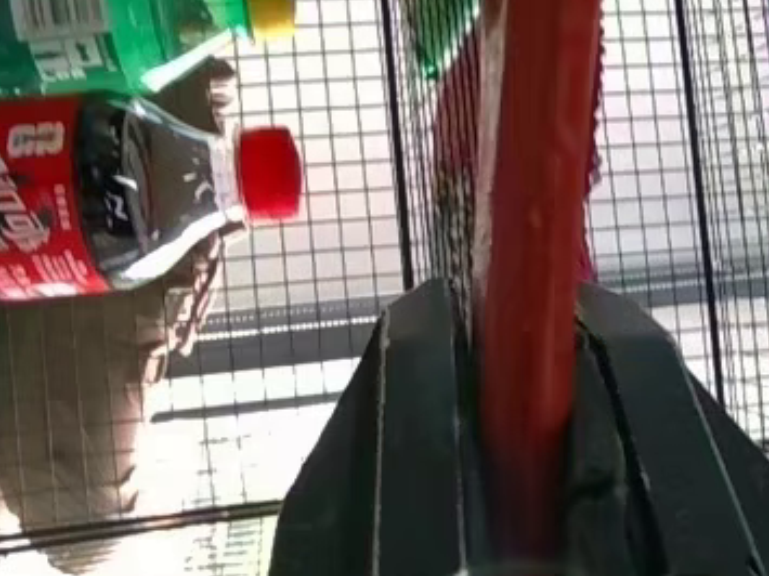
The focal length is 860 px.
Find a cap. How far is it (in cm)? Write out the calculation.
Pixel: (269, 172)
Edge pixels: (265, 129), (274, 219)
Size in pixels = sqrt((274 - 265)^2 + (219 - 129)^2) = 90 px
True size ≈ 2.7 cm
Distance from the camera = focal length * true size / size in pixels = 860 * 2.7 / 90 = 25.8 cm
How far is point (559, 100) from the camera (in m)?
0.063
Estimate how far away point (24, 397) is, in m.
0.374
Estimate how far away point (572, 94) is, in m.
0.063
